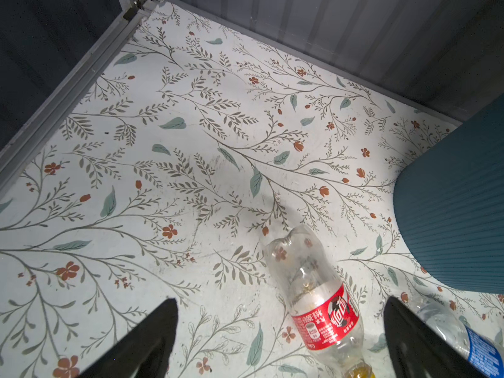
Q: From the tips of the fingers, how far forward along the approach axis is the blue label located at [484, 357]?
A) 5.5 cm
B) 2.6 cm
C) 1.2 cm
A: A) 5.5 cm
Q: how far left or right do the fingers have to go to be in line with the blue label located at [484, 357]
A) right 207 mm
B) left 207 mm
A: A) right 207 mm
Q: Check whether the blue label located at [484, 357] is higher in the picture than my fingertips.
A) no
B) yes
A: A) no
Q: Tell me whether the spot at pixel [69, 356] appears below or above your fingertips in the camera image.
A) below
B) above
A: A) below
